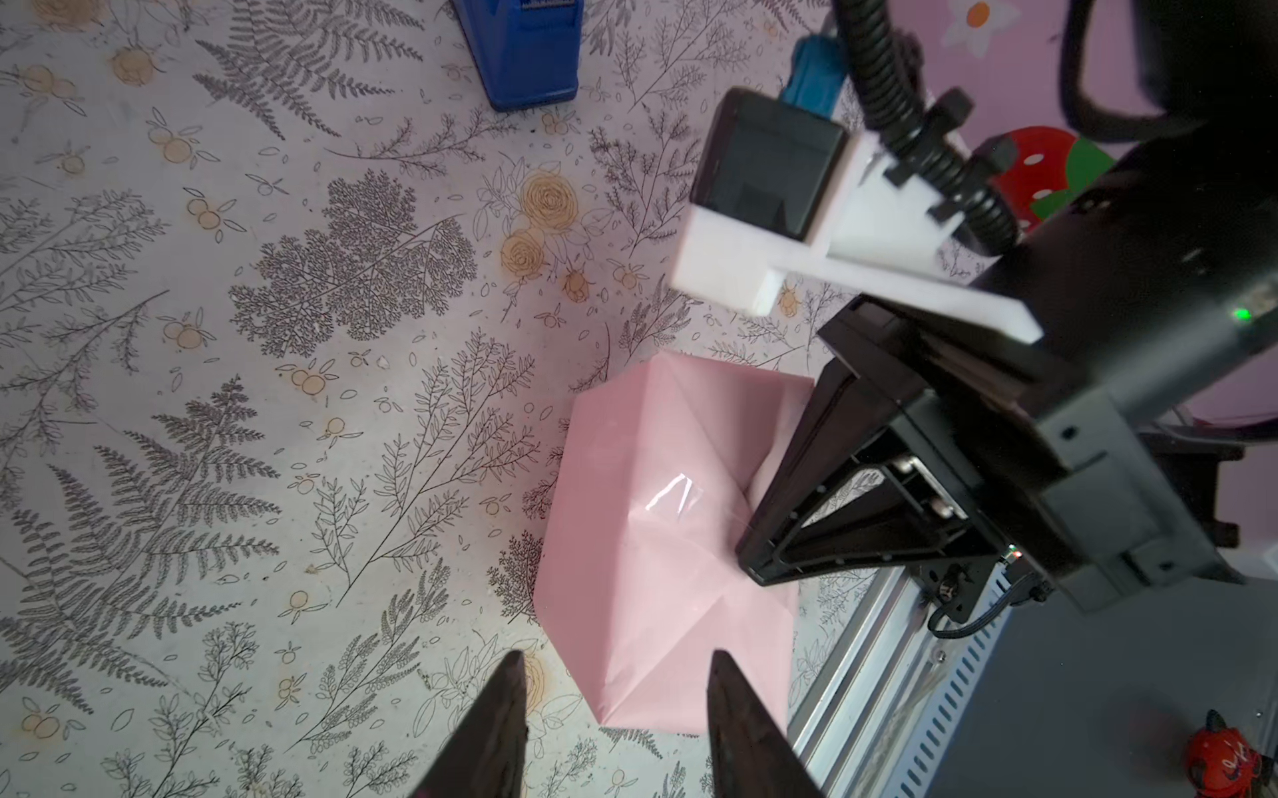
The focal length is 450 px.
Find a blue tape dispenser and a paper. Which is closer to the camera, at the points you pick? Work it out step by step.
Blue tape dispenser: at (518, 48), depth ≈ 25.8 cm
Paper: at (657, 539), depth ≈ 16.8 cm
Depths: 16.8 < 25.8
Closer to the camera: paper
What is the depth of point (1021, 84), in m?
0.437
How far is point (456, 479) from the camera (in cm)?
27.0
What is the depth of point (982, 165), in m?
0.117
